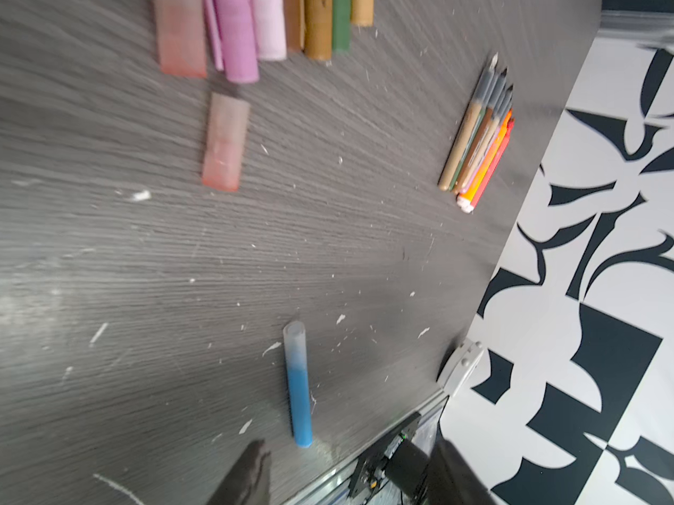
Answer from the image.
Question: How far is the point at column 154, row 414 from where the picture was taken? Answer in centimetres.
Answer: approximately 19 centimetres

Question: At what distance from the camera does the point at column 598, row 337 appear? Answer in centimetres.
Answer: approximately 67 centimetres

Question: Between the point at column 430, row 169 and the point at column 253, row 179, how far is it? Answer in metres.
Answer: approximately 0.20 metres

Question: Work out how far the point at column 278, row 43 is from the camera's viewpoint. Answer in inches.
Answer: approximately 6 inches

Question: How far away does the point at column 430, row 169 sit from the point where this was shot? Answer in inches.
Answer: approximately 13 inches

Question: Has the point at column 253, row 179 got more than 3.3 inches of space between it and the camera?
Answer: yes

